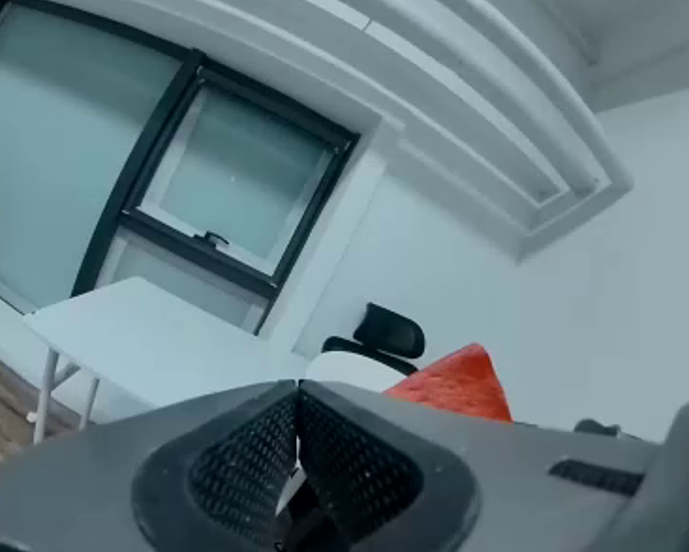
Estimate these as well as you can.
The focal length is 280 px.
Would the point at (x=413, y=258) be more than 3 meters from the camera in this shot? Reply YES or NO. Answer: NO
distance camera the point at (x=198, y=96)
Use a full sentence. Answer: Looking through the camera, the point at (x=198, y=96) is about 1.07 meters away.
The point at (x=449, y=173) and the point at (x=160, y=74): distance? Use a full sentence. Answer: Measured point to point, the point at (x=449, y=173) and the point at (x=160, y=74) are 1.49 meters apart.
